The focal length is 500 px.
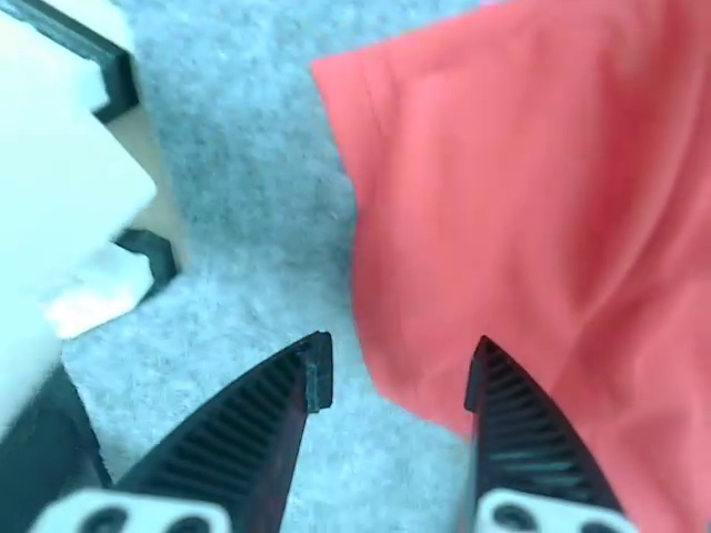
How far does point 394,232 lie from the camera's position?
0.144 m

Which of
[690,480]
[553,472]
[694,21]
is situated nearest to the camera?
[553,472]

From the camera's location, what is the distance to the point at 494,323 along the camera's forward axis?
0.526ft

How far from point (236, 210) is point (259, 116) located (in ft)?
0.095

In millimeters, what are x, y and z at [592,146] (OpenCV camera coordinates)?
(57, -31, 127)

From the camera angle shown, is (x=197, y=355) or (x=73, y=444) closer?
(x=197, y=355)

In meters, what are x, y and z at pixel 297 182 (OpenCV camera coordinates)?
(-0.019, -0.023, 0.137)

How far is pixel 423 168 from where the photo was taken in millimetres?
133

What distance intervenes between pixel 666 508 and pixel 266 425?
17.0 cm

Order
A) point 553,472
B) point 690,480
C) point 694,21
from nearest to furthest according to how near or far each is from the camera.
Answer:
point 553,472, point 694,21, point 690,480

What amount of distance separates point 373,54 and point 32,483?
195mm

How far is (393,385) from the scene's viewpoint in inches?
6.98

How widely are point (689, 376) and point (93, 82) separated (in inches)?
7.64

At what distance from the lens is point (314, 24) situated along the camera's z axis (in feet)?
0.374

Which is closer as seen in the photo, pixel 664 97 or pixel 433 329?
pixel 664 97

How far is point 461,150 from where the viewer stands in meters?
0.130

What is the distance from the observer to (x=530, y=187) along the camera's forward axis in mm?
134

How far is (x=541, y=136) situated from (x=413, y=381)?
9.2 centimetres

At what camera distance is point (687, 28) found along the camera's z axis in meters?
0.111

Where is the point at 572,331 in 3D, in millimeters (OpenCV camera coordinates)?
(66, 20, 160)

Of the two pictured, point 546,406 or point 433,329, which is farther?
point 433,329

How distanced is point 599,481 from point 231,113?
0.366ft

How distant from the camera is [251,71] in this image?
12.0 centimetres
